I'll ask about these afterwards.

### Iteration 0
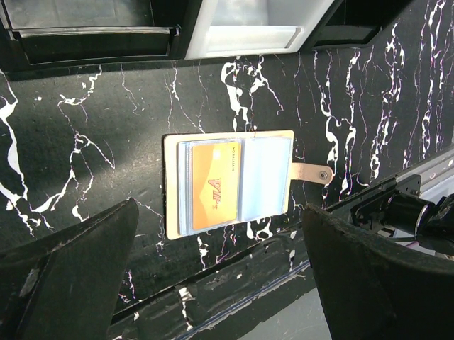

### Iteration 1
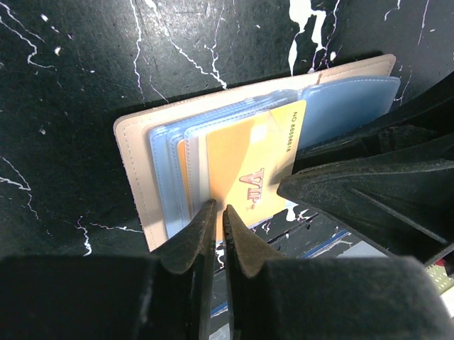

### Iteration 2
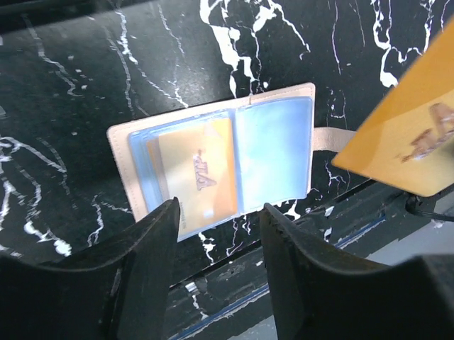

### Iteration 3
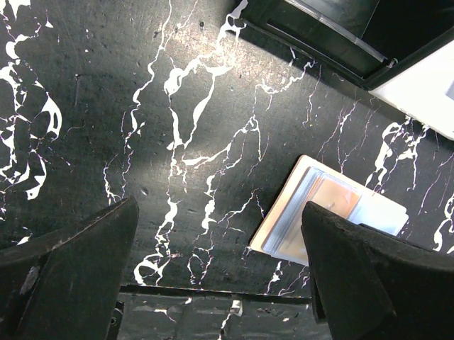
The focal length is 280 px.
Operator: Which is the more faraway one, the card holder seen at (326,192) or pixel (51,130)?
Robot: Comparing how far the card holder seen at (326,192) and pixel (51,130) are from the camera, the farther is the card holder seen at (326,192).
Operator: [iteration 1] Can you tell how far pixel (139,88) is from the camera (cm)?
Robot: In camera coordinates, pixel (139,88) has a depth of 10.5 centimetres.
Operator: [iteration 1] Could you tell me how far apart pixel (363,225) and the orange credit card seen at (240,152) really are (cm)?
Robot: A string stretched from pixel (363,225) to the orange credit card seen at (240,152) would measure 7.8 centimetres.
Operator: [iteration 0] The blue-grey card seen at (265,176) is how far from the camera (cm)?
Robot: From where the picture was taken, the blue-grey card seen at (265,176) is about 31.3 centimetres away.
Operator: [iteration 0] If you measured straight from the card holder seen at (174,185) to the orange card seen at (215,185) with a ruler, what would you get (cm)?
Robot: Between the card holder seen at (174,185) and the orange card seen at (215,185), the distance is 4.2 centimetres.
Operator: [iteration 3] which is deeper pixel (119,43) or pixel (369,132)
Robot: Comparing how far pixel (119,43) and pixel (369,132) are from the camera, the farther is pixel (369,132).
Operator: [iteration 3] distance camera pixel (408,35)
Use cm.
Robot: The depth at pixel (408,35) is 18.7 centimetres.
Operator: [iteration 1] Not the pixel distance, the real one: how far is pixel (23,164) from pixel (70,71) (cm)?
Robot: A string stretched from pixel (23,164) to pixel (70,71) would measure 4.0 centimetres.
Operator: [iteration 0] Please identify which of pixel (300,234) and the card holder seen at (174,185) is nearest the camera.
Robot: Of the card holder seen at (174,185) and pixel (300,234), the one nearer the lens is the card holder seen at (174,185).
